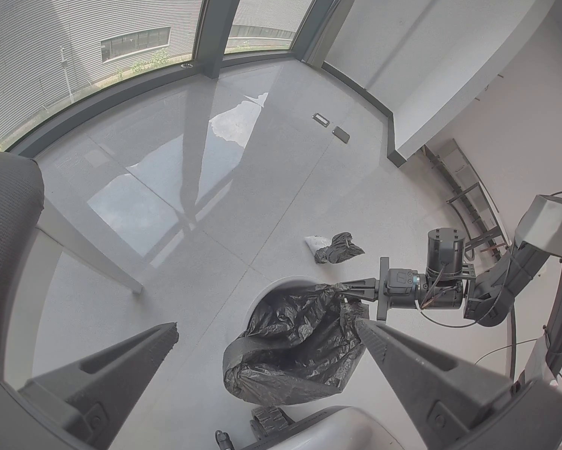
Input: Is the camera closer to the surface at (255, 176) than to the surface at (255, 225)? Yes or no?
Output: no
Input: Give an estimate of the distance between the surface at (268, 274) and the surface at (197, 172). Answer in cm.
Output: Around 41.8 centimetres, point to point.
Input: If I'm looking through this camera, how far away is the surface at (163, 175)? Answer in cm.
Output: Approximately 56.1 centimetres.
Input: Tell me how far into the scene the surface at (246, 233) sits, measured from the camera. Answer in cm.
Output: I'd estimate 60.6 centimetres.
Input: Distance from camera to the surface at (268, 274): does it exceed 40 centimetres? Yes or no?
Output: yes
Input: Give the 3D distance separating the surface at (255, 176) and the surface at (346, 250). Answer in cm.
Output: approx 42.2 centimetres
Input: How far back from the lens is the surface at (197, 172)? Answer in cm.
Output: Estimated at 62.5 centimetres.
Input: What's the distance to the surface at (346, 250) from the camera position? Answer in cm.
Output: About 56.6 centimetres from the camera.
